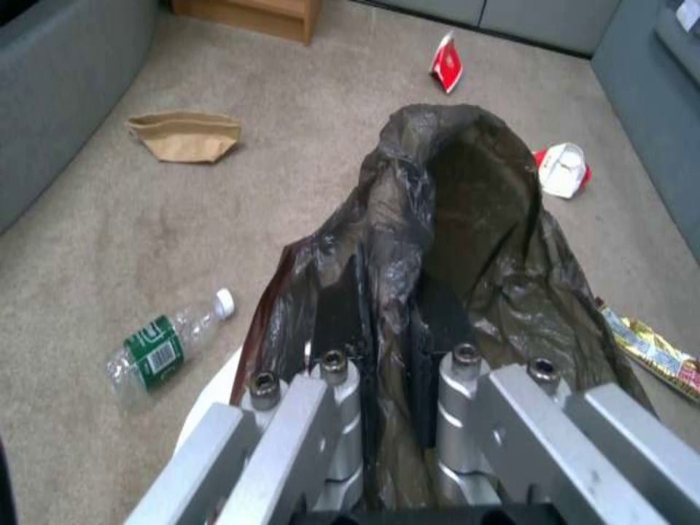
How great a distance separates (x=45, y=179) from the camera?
0.634 metres

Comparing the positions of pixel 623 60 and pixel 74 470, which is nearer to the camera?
pixel 74 470

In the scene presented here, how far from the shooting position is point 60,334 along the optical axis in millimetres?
526

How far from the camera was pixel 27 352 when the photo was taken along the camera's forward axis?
19.87 inches

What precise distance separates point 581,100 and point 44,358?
1.427 m

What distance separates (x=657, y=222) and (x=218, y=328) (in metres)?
1.020

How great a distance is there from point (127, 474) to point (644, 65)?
1.400 metres

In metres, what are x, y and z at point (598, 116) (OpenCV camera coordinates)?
(0.774, -0.351, 1.100)

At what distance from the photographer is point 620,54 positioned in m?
1.104

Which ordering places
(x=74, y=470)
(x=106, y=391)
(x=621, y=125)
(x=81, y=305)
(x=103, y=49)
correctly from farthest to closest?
1. (x=621, y=125)
2. (x=103, y=49)
3. (x=81, y=305)
4. (x=106, y=391)
5. (x=74, y=470)

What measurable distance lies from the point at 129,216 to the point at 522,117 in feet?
3.316

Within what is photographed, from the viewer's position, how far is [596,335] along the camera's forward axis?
0.683ft

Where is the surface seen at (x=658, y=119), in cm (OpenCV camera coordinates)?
(81.9, -29.2, 93.6)

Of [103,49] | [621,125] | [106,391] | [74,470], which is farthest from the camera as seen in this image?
[621,125]

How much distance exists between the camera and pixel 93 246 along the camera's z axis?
0.605m

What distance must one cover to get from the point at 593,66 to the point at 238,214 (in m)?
1.296

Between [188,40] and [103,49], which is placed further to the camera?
[188,40]

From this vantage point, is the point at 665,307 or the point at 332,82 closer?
the point at 665,307

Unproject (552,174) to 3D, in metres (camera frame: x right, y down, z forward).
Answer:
(0.478, -0.163, 0.836)

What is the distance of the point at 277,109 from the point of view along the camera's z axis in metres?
0.877

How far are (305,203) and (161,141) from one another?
1.029 feet

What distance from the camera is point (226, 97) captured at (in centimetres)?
87.2

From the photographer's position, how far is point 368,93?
3.198 ft
